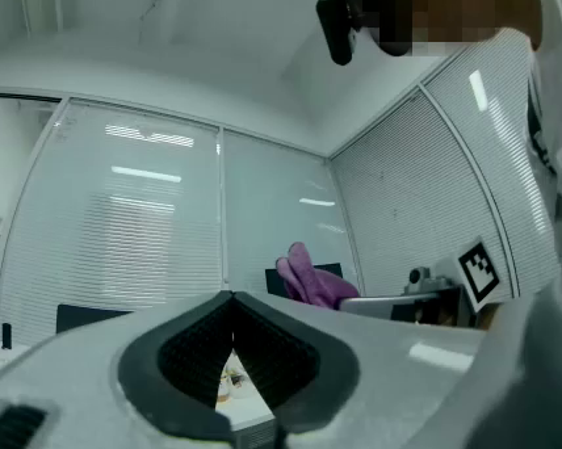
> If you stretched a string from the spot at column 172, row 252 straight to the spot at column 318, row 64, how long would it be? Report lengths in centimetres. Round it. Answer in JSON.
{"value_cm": 274}
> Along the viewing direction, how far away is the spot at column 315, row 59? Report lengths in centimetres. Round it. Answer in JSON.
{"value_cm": 213}
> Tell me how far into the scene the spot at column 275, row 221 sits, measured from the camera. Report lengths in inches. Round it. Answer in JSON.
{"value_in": 59}
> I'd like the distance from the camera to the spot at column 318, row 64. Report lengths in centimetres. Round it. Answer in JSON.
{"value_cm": 213}
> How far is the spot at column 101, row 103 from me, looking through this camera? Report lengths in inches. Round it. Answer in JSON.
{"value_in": 35}
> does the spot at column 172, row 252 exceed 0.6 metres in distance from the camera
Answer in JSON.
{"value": true}
